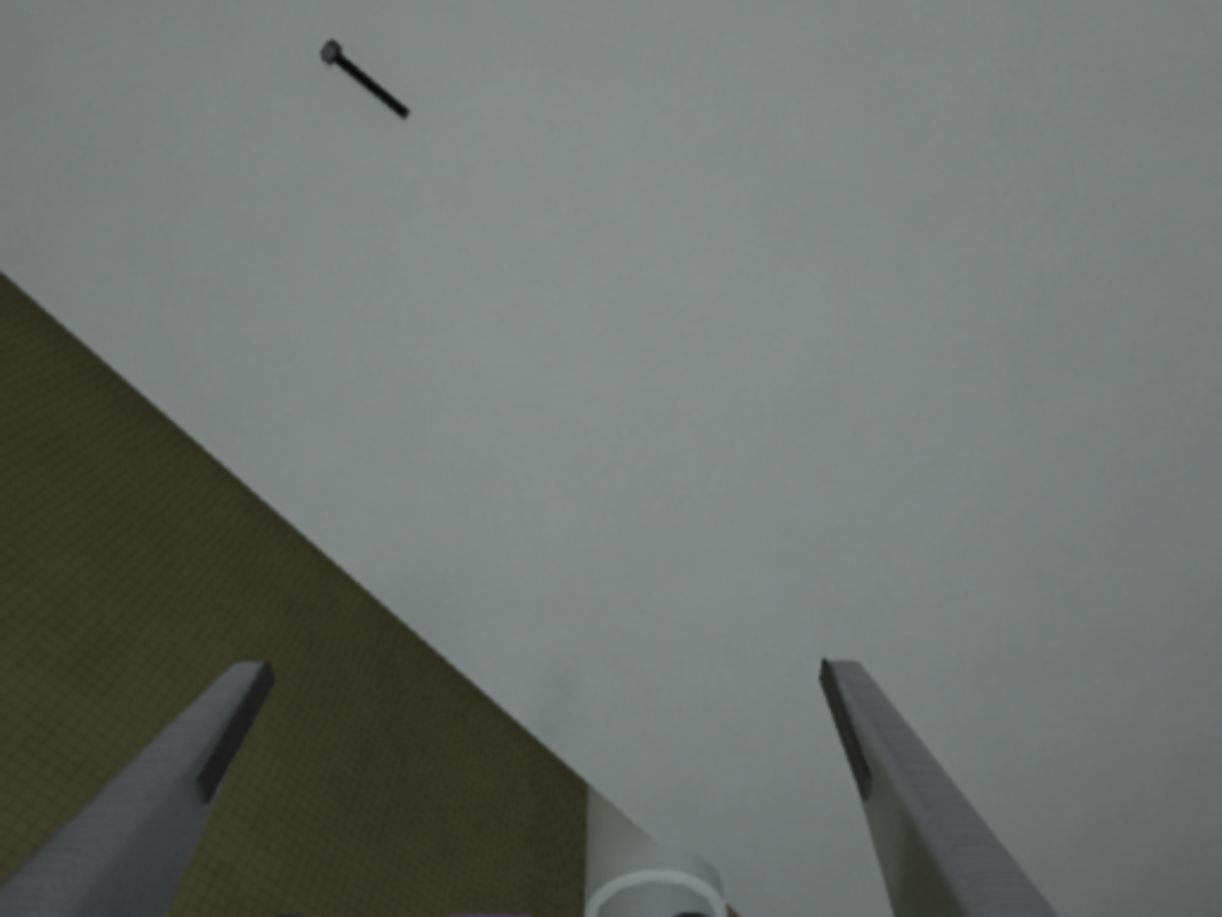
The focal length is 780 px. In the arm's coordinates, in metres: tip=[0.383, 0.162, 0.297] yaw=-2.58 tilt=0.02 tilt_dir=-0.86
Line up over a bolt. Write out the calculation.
Bolt: at (335, 58)
Spot straight below the gripper: (585, 309)
Offset right in the picture ≈ -0.094 m
Offset up in the picture ≈ 0.100 m
Picture right, in the arm's axes = (cos(yaw), sin(yaw)) = (cos(-2.58), sin(-2.58)) = (-0.846, -0.533)
Picture up, in the arm's axes = (-sin(yaw), cos(yaw)) = (0.533, -0.846)
Move = offset right × picture right + offset up × picture up = -0.094 × (-0.846, -0.533) + 0.100 × (0.533, -0.846) = (0.133, -0.034) m
Goal = tip + move = (0.383, 0.162) + (0.133, -0.034) = (0.516, 0.128) m
Distance to move = √(0.133² + (-0.034)²) = 0.137 m
Lined up to begin with (within 0.02 m)? 0.137 ≥ 0.02, so no
